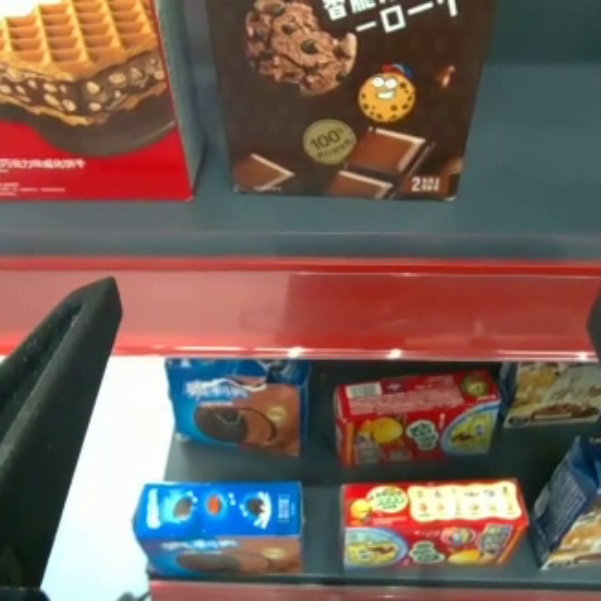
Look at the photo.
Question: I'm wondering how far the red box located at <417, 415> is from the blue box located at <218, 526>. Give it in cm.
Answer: I get 19.4 cm.

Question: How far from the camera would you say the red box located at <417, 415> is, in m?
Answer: About 0.530 m.

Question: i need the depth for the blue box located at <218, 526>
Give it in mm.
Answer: Around 470 mm.

